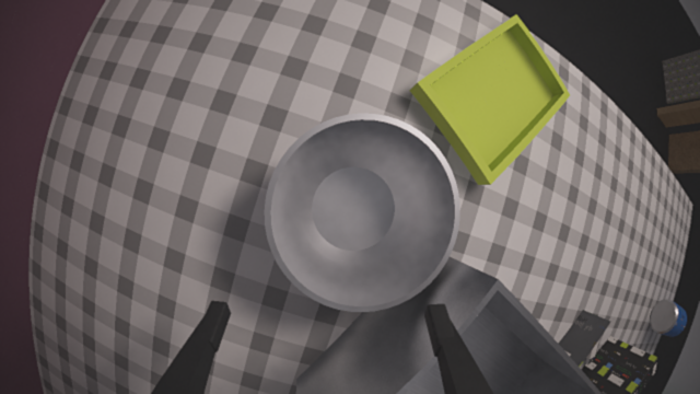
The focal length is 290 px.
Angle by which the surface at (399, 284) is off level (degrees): 81
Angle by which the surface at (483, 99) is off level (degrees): 0
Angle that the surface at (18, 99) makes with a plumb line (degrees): 0
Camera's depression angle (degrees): 82
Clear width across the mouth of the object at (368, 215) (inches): 4
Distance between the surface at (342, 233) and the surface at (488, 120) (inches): 6
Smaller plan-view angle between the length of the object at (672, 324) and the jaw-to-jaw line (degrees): 22
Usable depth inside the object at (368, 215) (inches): 2
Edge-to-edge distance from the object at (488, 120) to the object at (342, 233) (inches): 2
